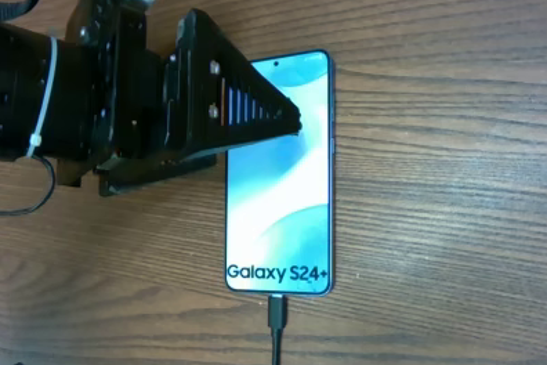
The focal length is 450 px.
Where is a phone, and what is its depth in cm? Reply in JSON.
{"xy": [279, 169], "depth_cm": 29.8}
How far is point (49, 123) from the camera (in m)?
0.19
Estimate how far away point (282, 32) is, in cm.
30.9
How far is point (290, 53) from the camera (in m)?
0.31
